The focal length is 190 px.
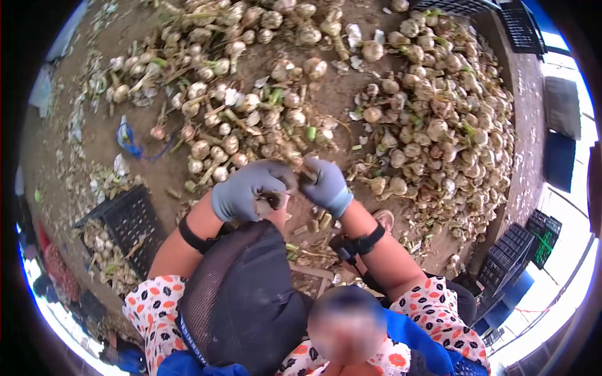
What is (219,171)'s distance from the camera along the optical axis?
46.5 cm

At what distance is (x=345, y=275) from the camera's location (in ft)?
2.351

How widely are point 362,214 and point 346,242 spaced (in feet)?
0.208

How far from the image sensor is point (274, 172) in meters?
0.275

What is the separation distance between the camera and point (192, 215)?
10.38 inches

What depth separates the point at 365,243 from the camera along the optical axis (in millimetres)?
336

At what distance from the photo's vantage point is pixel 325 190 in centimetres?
33.4

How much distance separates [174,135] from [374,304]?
61.7cm

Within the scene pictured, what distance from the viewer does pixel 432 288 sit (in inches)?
9.10

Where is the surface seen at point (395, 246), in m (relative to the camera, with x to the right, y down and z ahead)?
(0.158, 0.104, 0.319)

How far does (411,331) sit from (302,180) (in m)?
0.300

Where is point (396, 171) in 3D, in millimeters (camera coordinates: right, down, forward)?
(282, -58, 579)

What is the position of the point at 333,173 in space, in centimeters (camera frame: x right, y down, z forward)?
(4.1, -3.0, 34.0)

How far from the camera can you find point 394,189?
0.556 metres

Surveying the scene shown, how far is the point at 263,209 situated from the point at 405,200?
544mm

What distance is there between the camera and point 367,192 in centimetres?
58.4

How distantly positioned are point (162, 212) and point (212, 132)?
1.119 feet
